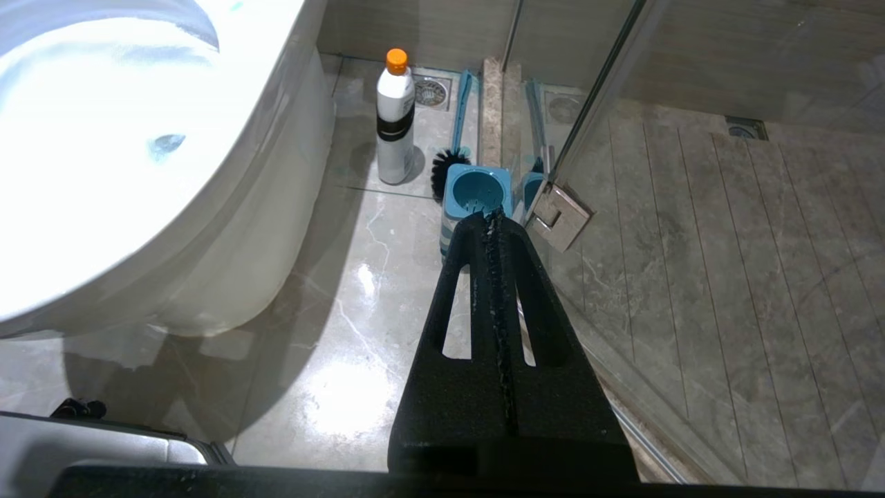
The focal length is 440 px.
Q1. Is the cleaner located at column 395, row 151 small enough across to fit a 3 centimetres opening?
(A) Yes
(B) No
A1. (B)

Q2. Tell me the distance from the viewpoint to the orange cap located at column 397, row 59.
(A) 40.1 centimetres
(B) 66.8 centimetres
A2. (B)

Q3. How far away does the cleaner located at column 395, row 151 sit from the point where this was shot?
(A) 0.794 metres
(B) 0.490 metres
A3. (A)

